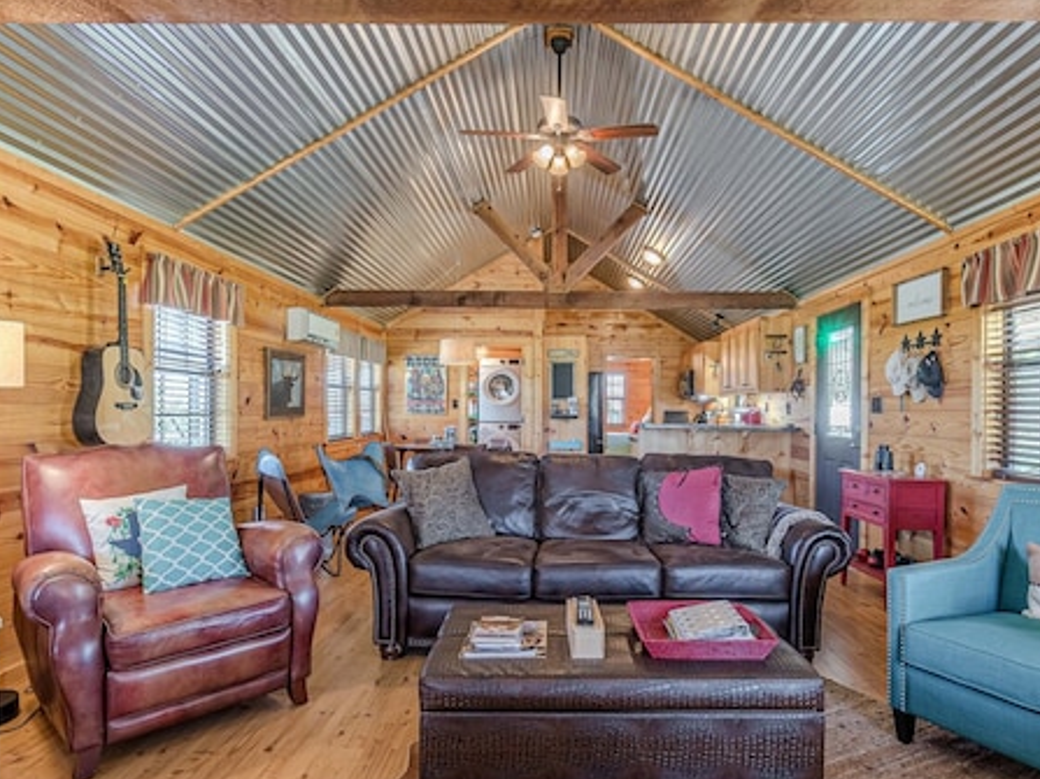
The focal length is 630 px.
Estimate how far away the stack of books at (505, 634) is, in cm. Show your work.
Edges: (466, 638), (548, 638)
Real span ≈ 26.6 cm
Span in pixels = 548 - 466 = 82 px
Depth = focal length × real span / span in pixels = 630 × 26.6 / 82 = 204.4 cm
